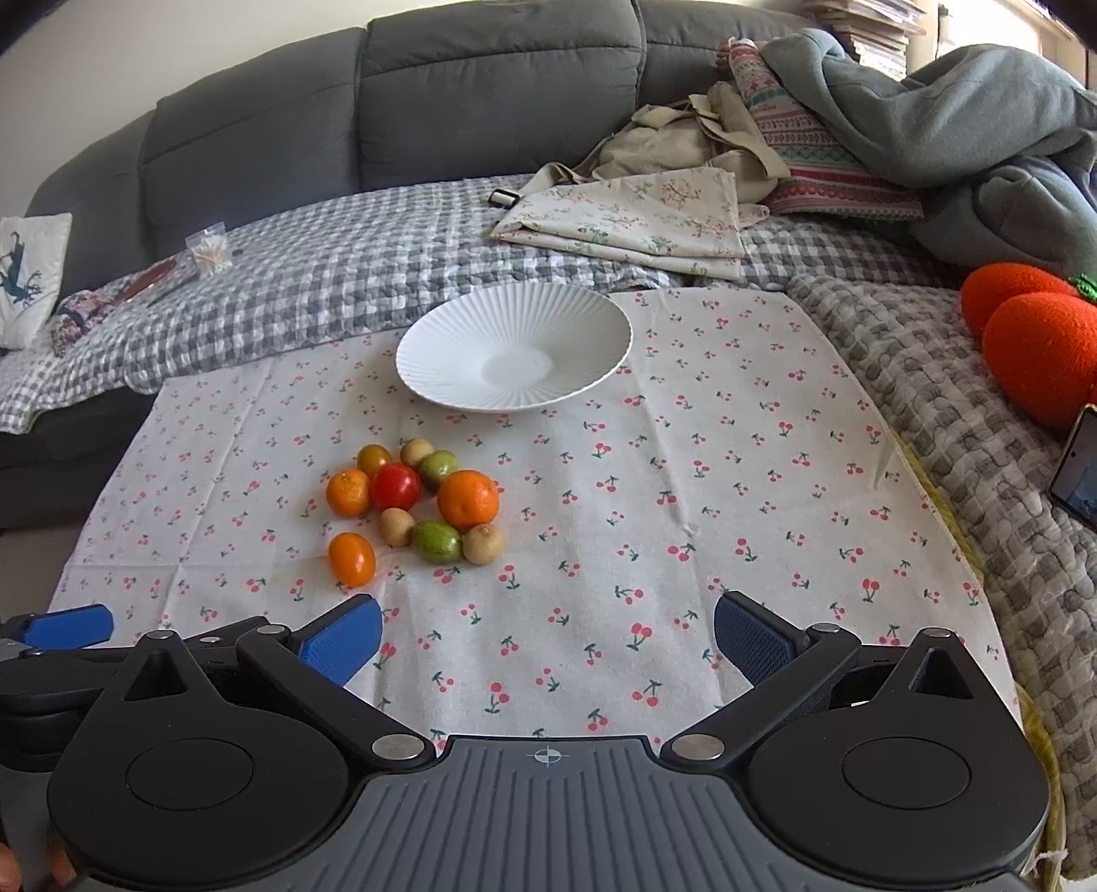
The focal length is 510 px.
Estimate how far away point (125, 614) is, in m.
0.315
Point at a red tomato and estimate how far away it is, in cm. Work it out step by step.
Pixel: (394, 487)
Endpoints: (395, 462), (396, 507)
Apparent size = sqrt((396 - 395)^2 + (507 - 462)^2) = 45 px
Physical size ≈ 3.3 cm
Depth = focal length * physical size / apparent size = 510 * 3.3 / 45 = 37.4 cm
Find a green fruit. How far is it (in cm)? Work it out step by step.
Pixel: (436, 540)
Endpoints: (411, 542), (461, 542)
Apparent size = 461 - 411 = 50 px
Physical size ≈ 3.4 cm
Depth = focal length * physical size / apparent size = 510 * 3.4 / 50 = 34.7 cm
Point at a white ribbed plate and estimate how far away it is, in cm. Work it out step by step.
Pixel: (523, 345)
Endpoints: (396, 364), (631, 329)
Apparent size = sqrt((631 - 396)^2 + (364 - 329)^2) = 238 px
Physical size ≈ 21.5 cm
Depth = focal length * physical size / apparent size = 510 * 21.5 / 238 = 46.1 cm
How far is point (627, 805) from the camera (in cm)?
4.7
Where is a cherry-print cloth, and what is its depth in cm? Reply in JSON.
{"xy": [733, 460], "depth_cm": 38.2}
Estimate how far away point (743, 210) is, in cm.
60.0
